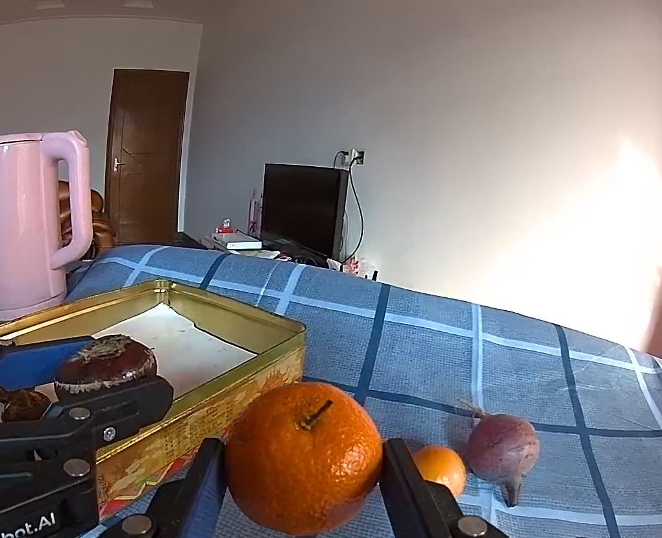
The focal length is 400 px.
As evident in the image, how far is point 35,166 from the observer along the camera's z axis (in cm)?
36.6

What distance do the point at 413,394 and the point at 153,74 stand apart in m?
4.67

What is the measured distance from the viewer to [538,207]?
121.2 centimetres

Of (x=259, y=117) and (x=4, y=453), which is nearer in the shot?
(x=4, y=453)

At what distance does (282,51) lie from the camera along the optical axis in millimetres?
2534

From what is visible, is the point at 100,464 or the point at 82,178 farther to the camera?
the point at 82,178

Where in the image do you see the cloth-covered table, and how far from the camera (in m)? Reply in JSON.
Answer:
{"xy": [621, 483], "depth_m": 0.219}

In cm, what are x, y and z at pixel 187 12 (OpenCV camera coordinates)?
(-146.5, -293.8, 354.3)

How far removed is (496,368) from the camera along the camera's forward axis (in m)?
0.36

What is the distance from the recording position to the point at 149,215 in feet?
13.82

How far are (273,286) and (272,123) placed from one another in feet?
8.09

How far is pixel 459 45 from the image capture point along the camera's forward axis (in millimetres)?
1404

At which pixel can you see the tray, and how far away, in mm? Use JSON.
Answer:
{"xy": [232, 392], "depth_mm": 237}

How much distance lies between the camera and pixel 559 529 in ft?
0.60

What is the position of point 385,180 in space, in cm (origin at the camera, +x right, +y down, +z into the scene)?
(25.1, -41.3, 181.2)

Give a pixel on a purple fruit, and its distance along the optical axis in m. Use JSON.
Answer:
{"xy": [501, 447], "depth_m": 0.216}

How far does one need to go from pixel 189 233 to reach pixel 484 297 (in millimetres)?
3639

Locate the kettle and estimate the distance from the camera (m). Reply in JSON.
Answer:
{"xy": [27, 223], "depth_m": 0.371}

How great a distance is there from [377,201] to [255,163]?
1.37 m

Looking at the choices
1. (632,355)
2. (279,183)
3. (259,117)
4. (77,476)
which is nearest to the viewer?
(77,476)

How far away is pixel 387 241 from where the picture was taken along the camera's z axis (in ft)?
5.95
